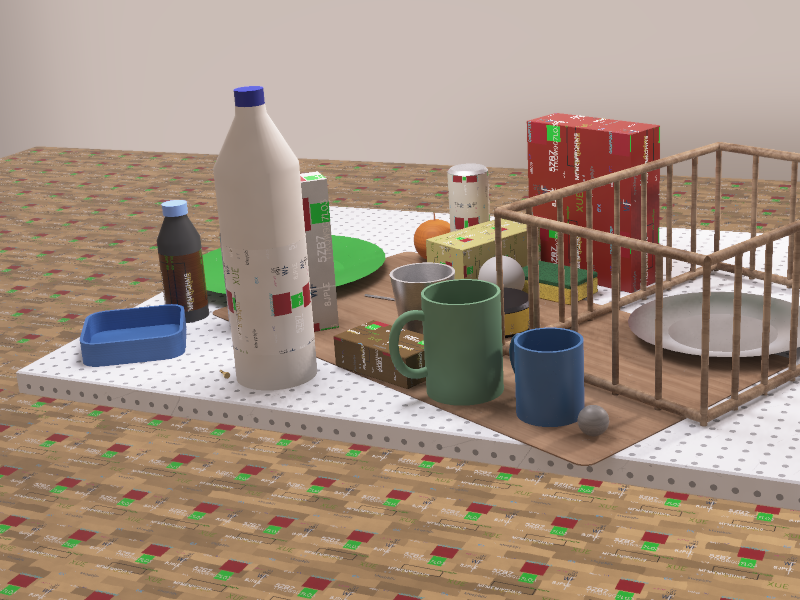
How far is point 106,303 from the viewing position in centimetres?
458.3

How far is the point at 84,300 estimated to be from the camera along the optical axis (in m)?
4.631

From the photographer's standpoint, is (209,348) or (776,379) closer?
(776,379)

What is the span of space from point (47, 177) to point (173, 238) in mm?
5371

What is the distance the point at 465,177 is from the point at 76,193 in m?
4.924

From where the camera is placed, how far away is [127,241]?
5.350m

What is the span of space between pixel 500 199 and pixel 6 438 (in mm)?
2752

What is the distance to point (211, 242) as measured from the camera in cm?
525.8

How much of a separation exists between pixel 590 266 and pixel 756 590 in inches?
55.22

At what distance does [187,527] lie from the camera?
2973 mm

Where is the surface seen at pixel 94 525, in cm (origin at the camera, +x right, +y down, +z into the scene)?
(-73.0, 53.9, 301.0)

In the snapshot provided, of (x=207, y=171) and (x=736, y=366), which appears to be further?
(x=207, y=171)

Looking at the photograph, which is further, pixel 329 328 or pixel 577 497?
pixel 577 497

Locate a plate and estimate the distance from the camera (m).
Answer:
(689,324), 1.419 m

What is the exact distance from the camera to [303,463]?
325.5 centimetres

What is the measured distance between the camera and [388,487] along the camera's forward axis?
310.2cm

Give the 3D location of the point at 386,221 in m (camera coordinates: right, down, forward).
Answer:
(-0.021, -0.120, 1.923)

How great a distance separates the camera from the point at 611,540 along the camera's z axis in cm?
280.0

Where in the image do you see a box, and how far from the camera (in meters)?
(585, 158), 1.540 meters
